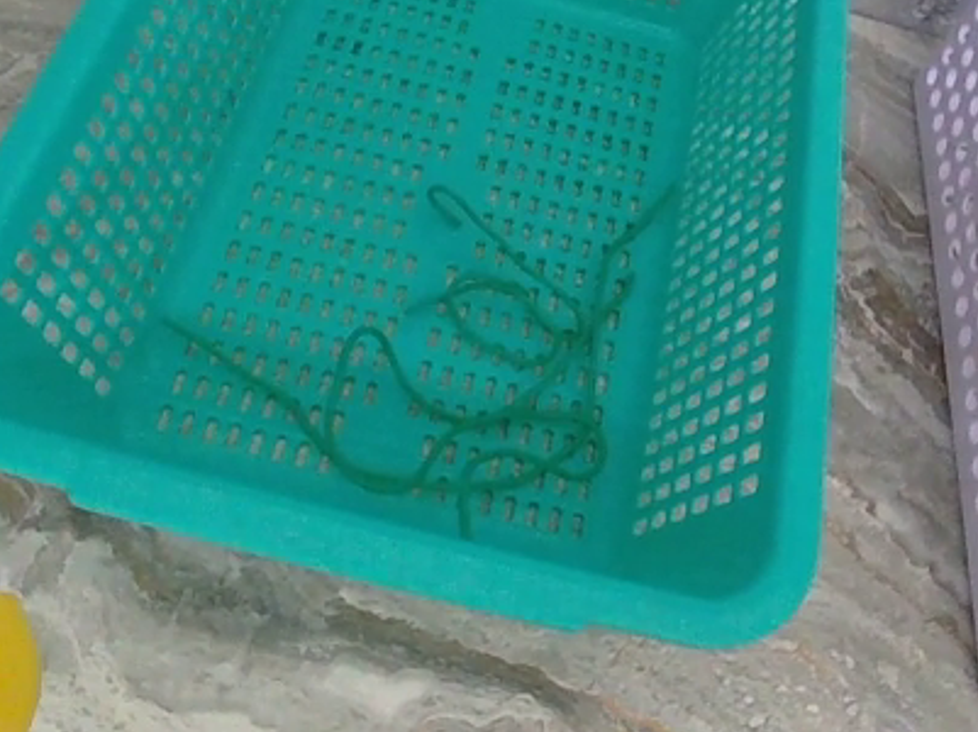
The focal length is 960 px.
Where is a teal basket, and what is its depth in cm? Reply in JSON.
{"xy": [445, 74], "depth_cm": 45.8}
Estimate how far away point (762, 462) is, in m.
0.292
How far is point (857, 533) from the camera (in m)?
0.385
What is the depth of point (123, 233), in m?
0.342
